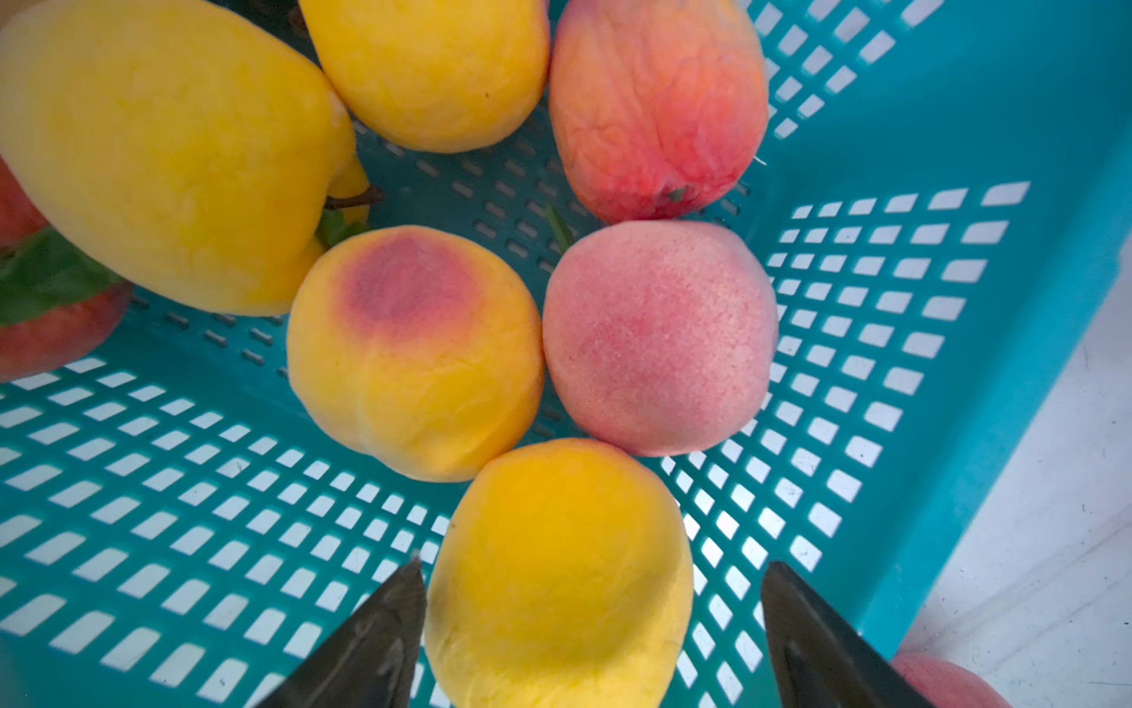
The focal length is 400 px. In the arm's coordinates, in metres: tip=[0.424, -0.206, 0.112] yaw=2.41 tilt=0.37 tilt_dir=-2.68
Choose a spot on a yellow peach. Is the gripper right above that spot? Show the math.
Yellow peach: pixel (558, 571)
Going straight down, the gripper lands at: (585, 581)
Error right in the picture ≈ -0.006 m
Error up in the picture ≈ 0.004 m
Picture right, in the arm's axes = (cos(yaw), sin(yaw)) = (cos(2.41), sin(2.41)) = (-0.744, 0.668)
Picture up, in the arm's axes = (-sin(yaw), cos(yaw)) = (-0.668, -0.744)
Move = error right × picture right + error up × picture up = -0.006 × (-0.744, 0.668) + 0.004 × (-0.668, -0.744) = (0.002, -0.007) m
New position = tip + move = (0.424, -0.206) + (0.002, -0.007) = (0.426, -0.213) m
Length of the move = √(0.002² + (-0.007)²) = 0.007 m
Lined up (within 0.02 m)? 0.007 < 0.02, so yes
